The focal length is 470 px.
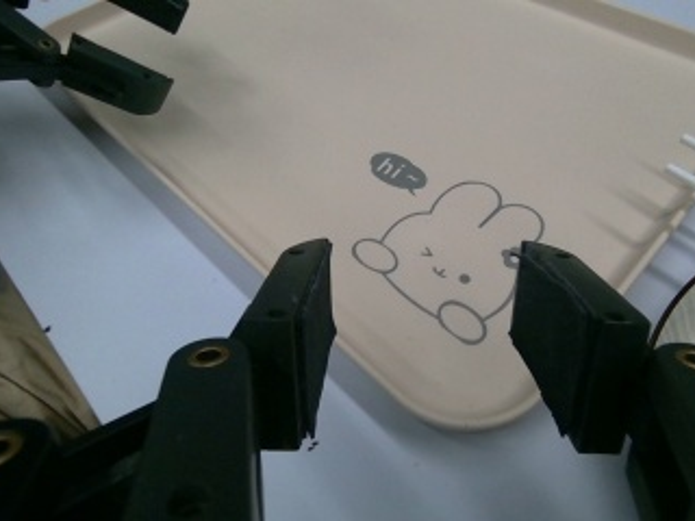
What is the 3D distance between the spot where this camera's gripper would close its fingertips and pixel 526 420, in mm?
81

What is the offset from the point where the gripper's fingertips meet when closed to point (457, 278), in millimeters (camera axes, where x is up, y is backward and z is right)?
(-1, -80, 28)

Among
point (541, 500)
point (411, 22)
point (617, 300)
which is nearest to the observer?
point (617, 300)

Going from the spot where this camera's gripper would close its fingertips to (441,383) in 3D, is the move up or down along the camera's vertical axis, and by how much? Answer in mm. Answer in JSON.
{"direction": "down", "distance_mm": 38}

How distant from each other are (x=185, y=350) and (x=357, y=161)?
17.7cm

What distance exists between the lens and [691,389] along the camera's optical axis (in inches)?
2.32

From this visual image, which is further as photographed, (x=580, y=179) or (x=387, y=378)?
(x=580, y=179)

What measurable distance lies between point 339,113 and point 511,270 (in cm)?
12.9

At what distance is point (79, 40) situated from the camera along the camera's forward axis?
204mm

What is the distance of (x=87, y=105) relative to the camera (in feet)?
0.927

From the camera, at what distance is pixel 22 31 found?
0.636 ft

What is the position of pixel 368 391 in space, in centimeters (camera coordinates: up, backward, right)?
(-4.8, -17.2, 0.8)

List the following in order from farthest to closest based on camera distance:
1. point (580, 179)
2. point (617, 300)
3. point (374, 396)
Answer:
point (580, 179) → point (374, 396) → point (617, 300)

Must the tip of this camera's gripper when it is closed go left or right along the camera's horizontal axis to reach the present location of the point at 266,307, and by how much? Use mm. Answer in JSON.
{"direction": "left", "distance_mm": 31}

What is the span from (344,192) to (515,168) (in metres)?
0.083

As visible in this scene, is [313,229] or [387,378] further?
[313,229]

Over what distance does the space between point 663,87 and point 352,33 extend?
18.4 cm

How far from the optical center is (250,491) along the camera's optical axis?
0.163 ft

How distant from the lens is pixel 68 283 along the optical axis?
0.218 meters

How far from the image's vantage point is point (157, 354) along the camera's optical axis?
0.632ft

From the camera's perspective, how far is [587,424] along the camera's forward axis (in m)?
0.075

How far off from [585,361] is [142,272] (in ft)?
0.633

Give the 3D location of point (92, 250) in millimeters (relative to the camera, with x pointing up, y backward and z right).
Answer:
(5, -227, -117)

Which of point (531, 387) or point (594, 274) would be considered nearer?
point (594, 274)

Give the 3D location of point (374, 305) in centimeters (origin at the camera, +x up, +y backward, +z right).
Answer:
(-1.8, -18.9, 1.1)

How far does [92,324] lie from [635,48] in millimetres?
318

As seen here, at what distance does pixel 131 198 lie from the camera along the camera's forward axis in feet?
0.796
